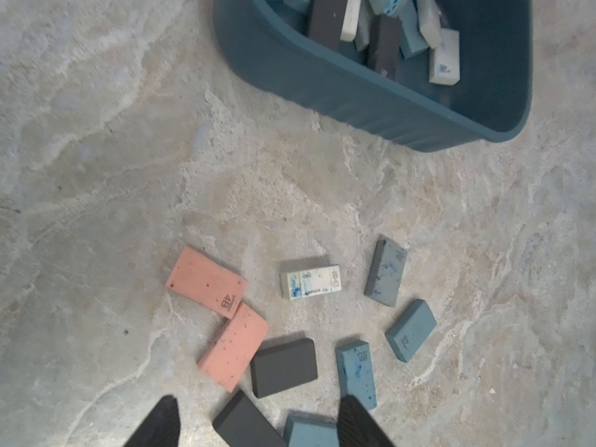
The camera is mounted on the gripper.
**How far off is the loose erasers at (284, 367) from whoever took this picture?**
7.6 inches

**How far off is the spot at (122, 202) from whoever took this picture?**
6.3 inches

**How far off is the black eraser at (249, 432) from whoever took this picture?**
6.9 inches

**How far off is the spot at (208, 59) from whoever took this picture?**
7.6 inches

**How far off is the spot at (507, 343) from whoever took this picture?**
13.0 inches

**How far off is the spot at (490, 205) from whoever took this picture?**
13.3 inches

